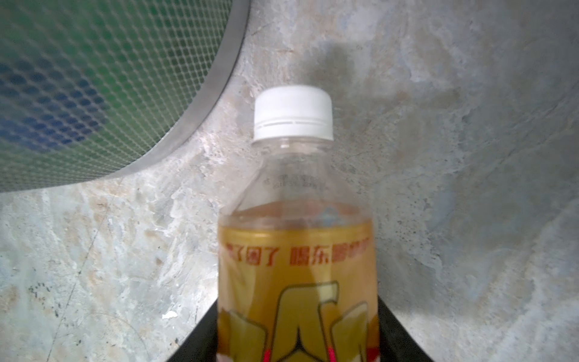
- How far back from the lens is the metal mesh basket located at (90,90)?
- approx. 0.065m
